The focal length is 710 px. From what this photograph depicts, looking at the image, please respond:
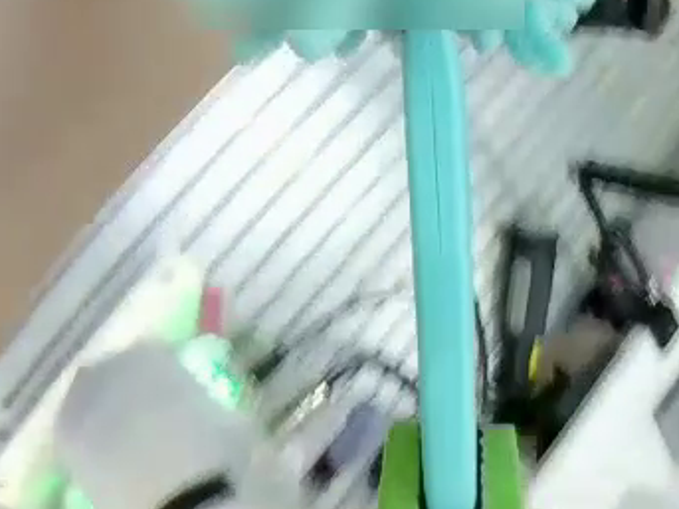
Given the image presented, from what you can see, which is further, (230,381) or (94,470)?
(230,381)

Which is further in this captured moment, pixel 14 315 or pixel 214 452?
pixel 214 452

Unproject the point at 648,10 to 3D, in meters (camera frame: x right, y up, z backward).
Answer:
(0.300, 0.247, -0.637)

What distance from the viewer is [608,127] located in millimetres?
779

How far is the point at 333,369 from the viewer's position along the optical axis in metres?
0.651

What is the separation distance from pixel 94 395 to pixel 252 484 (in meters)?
0.155

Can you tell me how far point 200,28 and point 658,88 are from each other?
0.640 metres

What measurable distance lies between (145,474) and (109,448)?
0.159 ft

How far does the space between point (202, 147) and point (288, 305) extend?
0.509ft

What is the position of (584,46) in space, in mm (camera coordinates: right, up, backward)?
(263, 231, -728)

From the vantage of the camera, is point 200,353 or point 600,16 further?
point 600,16

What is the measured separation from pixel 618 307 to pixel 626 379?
3.33 inches

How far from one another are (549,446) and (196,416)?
46.0 cm

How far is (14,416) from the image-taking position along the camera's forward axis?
0.516 m

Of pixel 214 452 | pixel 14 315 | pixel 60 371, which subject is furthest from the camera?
pixel 60 371

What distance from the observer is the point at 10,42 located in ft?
1.058

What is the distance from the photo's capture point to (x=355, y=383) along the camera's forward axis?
674mm

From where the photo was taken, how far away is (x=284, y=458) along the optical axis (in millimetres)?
650

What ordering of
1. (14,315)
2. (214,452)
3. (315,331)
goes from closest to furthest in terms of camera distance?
(14,315) < (214,452) < (315,331)

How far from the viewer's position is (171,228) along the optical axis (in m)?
0.544

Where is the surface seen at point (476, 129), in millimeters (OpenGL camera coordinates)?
(132, 123, -683)

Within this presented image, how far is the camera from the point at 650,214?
80.9cm

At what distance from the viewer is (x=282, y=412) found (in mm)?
621
